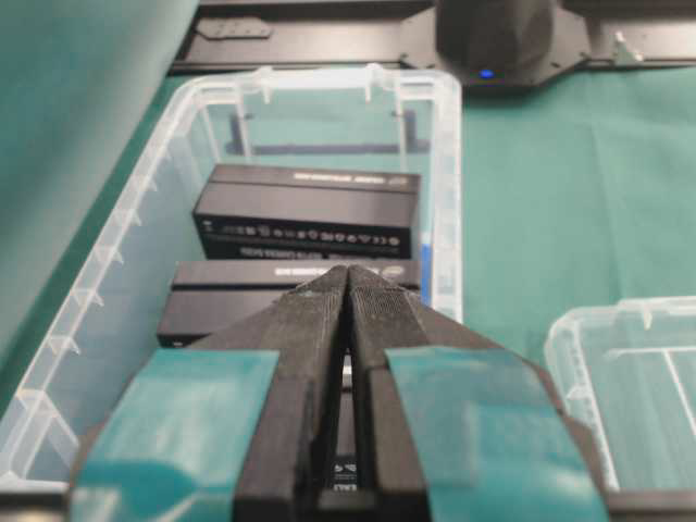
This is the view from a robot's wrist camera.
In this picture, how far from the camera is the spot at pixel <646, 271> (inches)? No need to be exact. The range from the camera to the spot at pixel <646, 271> is 21 inches.
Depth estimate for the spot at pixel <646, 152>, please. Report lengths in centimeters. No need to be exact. The distance between the lens and the spot at pixel <646, 152> is 63 centimeters.
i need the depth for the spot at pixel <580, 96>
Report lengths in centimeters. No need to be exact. Relative to the camera, the spot at pixel <580, 96> sits at a depth of 70 centimeters.
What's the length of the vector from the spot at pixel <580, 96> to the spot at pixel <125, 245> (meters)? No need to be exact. The real-world distance between the spot at pixel <580, 96> and the spot at pixel <125, 245> is approximately 0.52 meters.
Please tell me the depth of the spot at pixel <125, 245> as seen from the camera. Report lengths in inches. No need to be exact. The spot at pixel <125, 245> has a depth from the camera of 14 inches.
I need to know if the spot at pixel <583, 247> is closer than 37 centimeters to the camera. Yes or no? no
